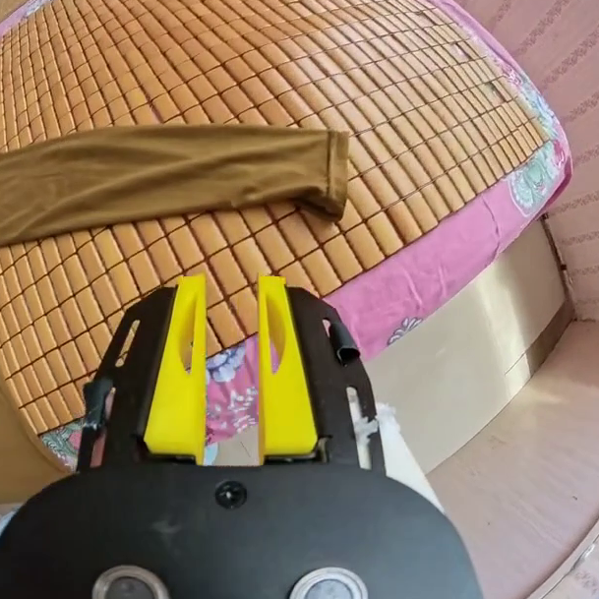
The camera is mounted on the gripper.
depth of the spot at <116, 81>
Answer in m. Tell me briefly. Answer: From where the picture was taken, the spot at <116, 81> is about 0.225 m away.
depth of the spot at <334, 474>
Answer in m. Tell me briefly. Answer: From where the picture was taken, the spot at <334, 474> is about 0.052 m away.
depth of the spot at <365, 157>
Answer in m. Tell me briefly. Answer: From where the picture was taken, the spot at <365, 157> is about 0.261 m away.
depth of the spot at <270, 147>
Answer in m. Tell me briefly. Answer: From where the picture was taken, the spot at <270, 147> is about 0.248 m away.
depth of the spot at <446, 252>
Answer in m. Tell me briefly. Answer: From where the picture was taken, the spot at <446, 252> is about 0.274 m away.
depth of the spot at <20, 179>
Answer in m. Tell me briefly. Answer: From where the picture was taken, the spot at <20, 179> is about 0.205 m away.
